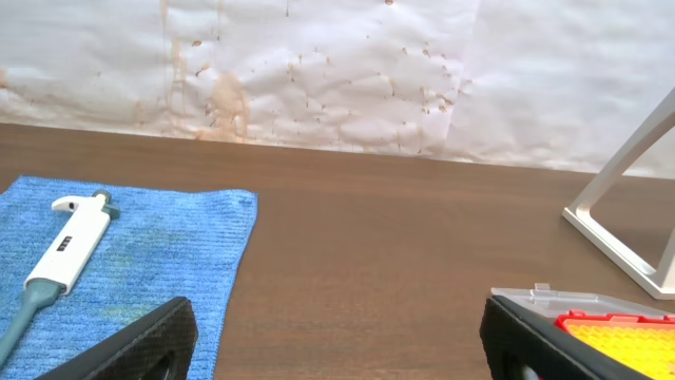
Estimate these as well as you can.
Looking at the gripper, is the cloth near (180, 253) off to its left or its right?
Left
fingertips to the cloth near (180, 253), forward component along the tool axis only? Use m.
About 0.203 m
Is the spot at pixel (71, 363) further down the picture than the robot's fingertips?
Yes
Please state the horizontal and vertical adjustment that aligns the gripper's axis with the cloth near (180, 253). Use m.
0.167 m left, 0.140 m down
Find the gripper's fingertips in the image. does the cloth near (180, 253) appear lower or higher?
Higher
